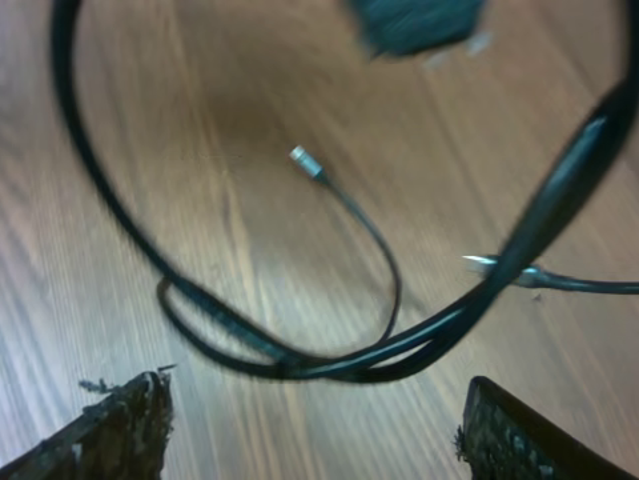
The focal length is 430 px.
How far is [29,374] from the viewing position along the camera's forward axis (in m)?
0.325

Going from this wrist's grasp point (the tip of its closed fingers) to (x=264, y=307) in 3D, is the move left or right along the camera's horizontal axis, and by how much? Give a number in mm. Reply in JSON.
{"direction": "left", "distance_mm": 45}

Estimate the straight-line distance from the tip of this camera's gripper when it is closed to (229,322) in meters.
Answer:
0.263

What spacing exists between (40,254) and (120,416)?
33.9cm

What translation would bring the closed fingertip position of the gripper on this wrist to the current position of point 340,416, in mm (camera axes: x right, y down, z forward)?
(15, 102, 238)

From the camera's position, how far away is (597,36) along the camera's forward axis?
416 millimetres

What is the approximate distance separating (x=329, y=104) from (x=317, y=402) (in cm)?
26.3

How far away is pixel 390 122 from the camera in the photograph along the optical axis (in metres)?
0.408

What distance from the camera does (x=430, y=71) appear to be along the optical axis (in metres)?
0.427

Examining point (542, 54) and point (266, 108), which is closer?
point (266, 108)

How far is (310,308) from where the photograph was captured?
354 mm

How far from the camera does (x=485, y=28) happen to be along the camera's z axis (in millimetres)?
448

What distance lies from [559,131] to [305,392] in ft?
1.132

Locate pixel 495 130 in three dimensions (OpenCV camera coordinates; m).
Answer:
(0.171, -0.106, 0.414)

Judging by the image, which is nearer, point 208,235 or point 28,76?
point 208,235

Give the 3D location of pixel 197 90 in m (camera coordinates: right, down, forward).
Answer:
(-0.113, -0.139, 0.402)

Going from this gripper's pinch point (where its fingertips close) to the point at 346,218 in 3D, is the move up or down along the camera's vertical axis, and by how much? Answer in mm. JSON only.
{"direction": "up", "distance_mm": 53}

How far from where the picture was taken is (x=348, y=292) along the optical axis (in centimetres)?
36.0

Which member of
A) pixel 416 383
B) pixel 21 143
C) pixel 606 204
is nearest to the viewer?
pixel 416 383

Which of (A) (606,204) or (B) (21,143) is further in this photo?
(A) (606,204)

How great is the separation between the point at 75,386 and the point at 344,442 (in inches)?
8.16

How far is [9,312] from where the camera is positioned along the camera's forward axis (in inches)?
13.24

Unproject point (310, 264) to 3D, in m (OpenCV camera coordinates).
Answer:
(-0.007, 0.021, 0.364)

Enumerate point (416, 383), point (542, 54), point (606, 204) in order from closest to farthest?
point (416, 383), point (606, 204), point (542, 54)

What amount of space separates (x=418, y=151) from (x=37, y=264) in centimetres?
33.9

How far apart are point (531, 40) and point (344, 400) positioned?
408mm

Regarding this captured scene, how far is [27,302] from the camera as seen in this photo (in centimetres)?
33.9
